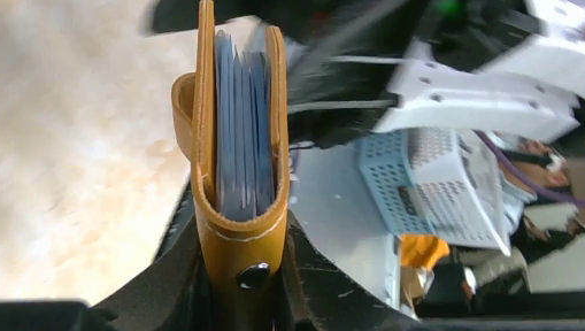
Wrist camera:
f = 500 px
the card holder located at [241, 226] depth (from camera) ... 8.8 cm
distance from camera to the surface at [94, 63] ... 34.4 cm
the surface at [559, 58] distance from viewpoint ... 39.8 cm
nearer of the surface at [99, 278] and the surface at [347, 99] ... The surface at [347, 99]
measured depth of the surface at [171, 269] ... 9.4 cm
